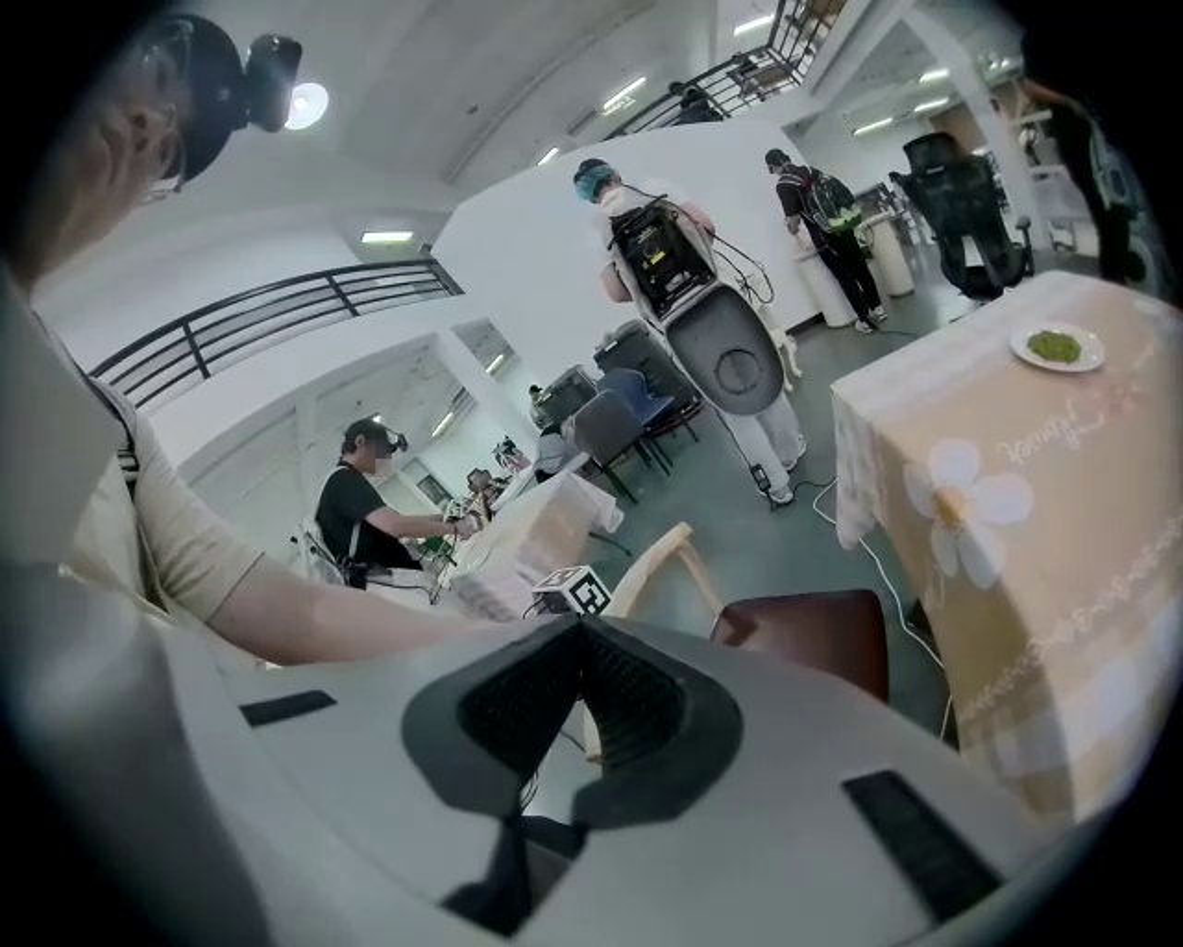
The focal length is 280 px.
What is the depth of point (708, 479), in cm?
164.5
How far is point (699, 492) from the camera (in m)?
1.617
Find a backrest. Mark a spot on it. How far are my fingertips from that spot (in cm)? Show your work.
Where the fingertips would meet: at (566, 610), depth ≈ 10.7 cm
Backrest: at (605, 426), depth ≈ 168.0 cm
Forward = object depth - fingertip depth = 168.0 - 10.7 = 157.3 cm
Right of the fingertips ≈ 13.7 cm
Down from the fingertips ≈ -37.7 cm
Distance = sqrt(forward^2 + right^2 + down^2) = sqrt(157.3^2 + 13.7^2 + (-37.7)^2) = 162.3 cm
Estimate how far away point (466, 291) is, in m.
3.117
